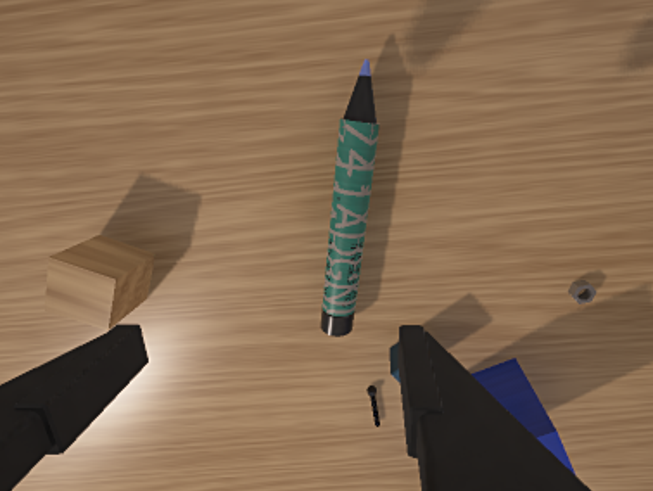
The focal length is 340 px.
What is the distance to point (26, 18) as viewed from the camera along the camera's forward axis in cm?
14.5

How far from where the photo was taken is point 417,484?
21.3cm

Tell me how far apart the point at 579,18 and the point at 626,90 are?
34 mm

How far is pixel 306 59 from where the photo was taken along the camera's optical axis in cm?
13.4

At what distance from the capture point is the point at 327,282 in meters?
0.155

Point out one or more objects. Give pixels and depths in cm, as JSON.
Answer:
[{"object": "nut", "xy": [584, 294], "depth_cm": 15.1}, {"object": "marker", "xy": [349, 206], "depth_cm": 13.7}, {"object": "cube", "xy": [97, 280], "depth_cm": 15.3}, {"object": "bolt", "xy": [374, 403], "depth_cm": 18.9}]

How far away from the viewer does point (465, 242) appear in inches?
5.97

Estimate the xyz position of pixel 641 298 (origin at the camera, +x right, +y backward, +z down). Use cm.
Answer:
(15.4, -14.9, 2.6)

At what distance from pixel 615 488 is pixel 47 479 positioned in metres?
0.359

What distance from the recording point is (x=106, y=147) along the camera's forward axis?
16.0 centimetres

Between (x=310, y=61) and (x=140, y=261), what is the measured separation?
0.115 meters

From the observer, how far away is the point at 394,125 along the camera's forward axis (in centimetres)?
13.8

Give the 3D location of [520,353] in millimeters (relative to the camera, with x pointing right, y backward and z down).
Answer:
(103, -169, 56)

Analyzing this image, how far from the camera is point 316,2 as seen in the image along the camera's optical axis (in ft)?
0.415
